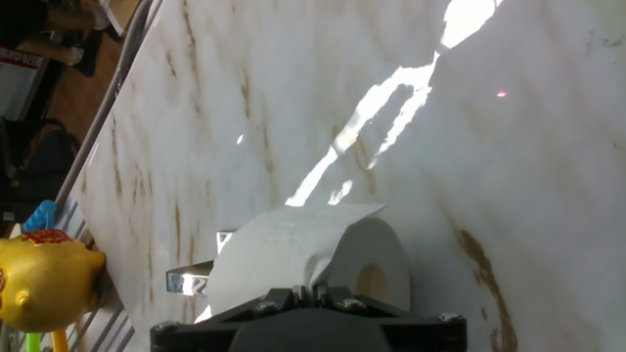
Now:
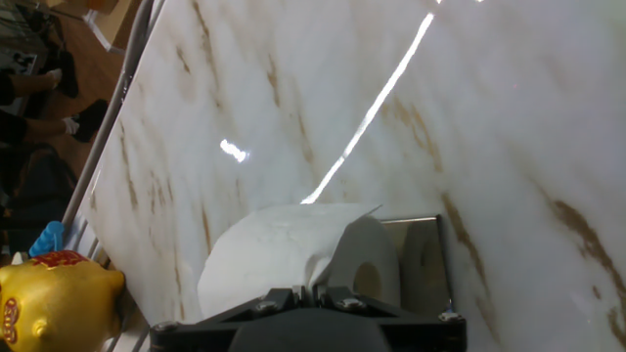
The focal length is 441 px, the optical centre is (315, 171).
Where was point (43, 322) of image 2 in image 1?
[25, 293]
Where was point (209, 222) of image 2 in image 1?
[181, 216]
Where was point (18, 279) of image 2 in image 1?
[7, 252]
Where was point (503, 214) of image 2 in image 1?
[419, 237]
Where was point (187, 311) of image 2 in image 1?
[155, 295]
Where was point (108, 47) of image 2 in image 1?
[120, 32]
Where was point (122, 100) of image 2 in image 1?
[116, 94]
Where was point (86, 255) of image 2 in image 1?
[73, 235]
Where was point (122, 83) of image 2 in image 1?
[117, 79]
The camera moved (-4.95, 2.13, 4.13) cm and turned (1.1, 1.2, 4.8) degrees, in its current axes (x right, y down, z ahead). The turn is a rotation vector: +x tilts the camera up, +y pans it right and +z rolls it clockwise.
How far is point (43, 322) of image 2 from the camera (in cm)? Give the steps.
In image 1: (25, 293)
Lens distortion: small
Without the rotation = (25, 293) rotated by (-1.1, -1.2, -4.8) degrees = (22, 329)
Parallax in x = 22 - 43 = -21 px
Pixels from centre = 22 - 315 = -293 px
Depth = (focal length · move right - pixels from centre · move ahead) / parallax = (441 · (-4.95) - (-293) · 4.13) / (-21) = (-2182.95 - (-1210.09)) / (-21) = -972.86 / (-21) = 46.3 cm
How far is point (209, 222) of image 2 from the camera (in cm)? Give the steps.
In image 1: (181, 216)
Lens distortion: small
Without the rotation = (181, 216) rotated by (-1.1, -1.2, -4.8) degrees = (175, 236)
Parallax in x = 175 - 209 = -34 px
Pixels from centre = 175 - 315 = -140 px
Depth = (focal length · move right - pixels from centre · move ahead) / parallax = (441 · (-4.95) - (-140) · 4.13) / (-34) = (-2182.95 - (-578.2)) / (-34) = -1604.75 / (-34) = 47.2 cm
